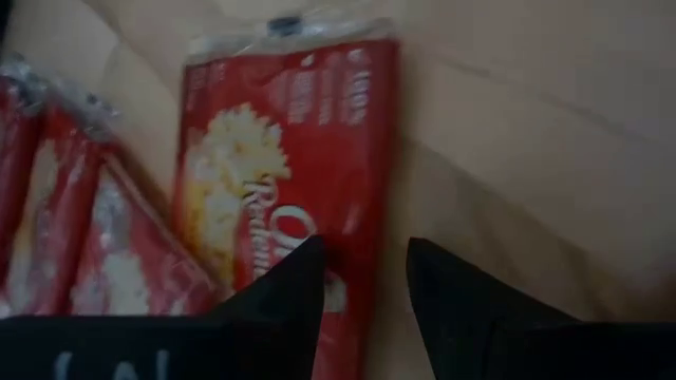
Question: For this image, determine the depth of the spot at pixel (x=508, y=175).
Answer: About 90 millimeters.

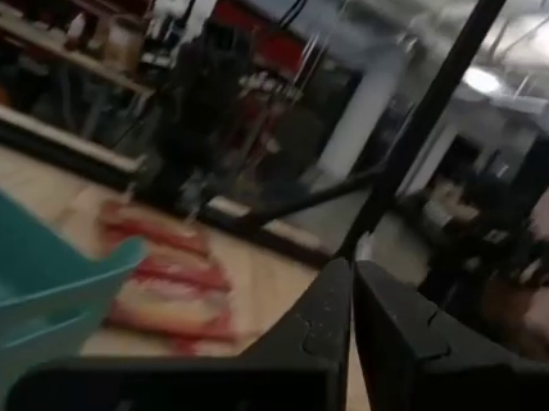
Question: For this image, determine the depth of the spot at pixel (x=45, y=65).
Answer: About 2942 millimeters.

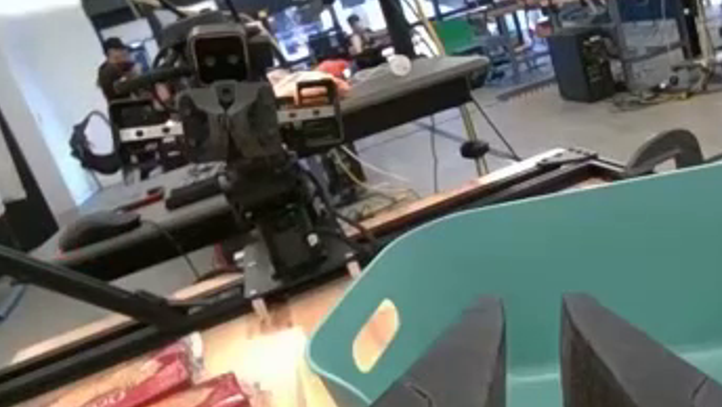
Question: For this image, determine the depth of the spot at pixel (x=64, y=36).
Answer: About 5444 millimeters.

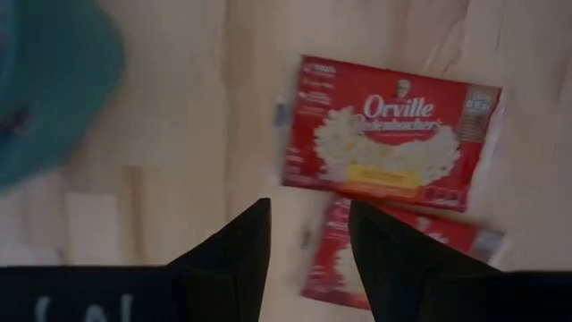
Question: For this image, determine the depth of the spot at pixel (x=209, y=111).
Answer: About 231 millimeters.

